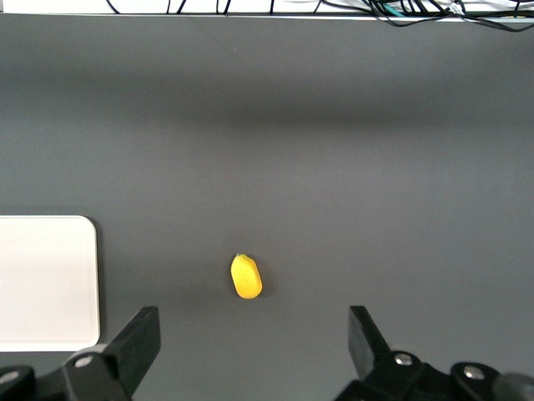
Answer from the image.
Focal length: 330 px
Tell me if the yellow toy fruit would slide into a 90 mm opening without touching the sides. Yes.
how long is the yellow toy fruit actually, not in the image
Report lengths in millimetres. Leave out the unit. 79
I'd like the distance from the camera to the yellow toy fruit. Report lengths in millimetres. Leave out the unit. 574
